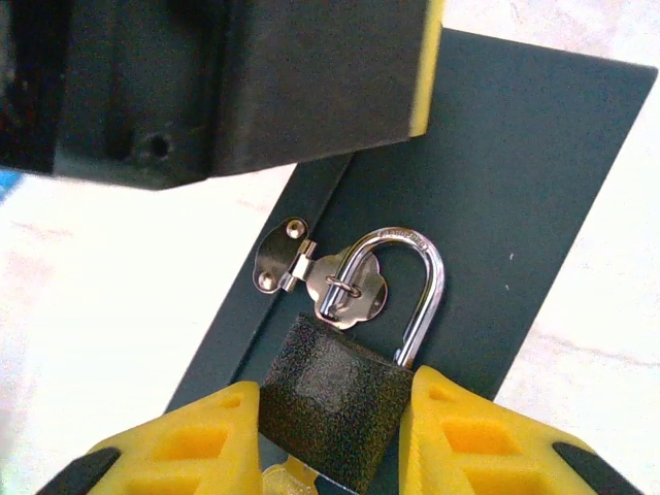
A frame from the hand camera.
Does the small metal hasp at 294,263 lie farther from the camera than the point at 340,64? Yes.
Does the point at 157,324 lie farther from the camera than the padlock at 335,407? Yes.
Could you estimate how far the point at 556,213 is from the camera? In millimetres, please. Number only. 94
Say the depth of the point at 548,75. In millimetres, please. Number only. 99
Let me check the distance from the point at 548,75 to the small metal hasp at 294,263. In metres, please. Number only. 0.080
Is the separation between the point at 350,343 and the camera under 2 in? No.
